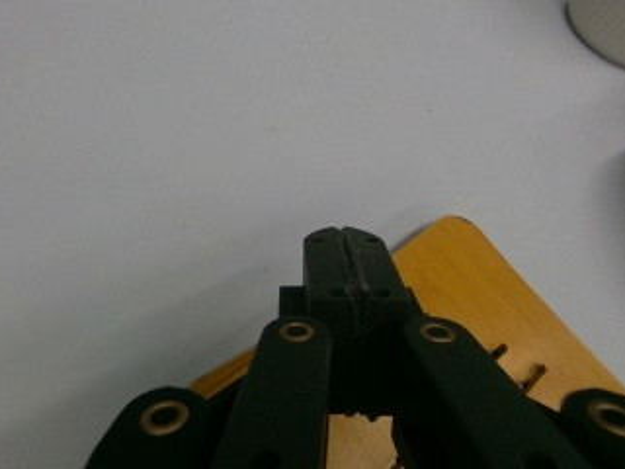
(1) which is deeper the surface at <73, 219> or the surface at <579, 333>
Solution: surface at <579, 333>
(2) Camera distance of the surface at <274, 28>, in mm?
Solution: 229
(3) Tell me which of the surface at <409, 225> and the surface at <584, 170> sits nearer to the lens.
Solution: surface at <409, 225>
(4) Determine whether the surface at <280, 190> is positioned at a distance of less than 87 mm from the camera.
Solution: no
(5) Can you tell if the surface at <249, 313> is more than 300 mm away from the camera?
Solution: no
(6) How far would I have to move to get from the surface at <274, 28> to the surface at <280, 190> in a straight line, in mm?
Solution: 103
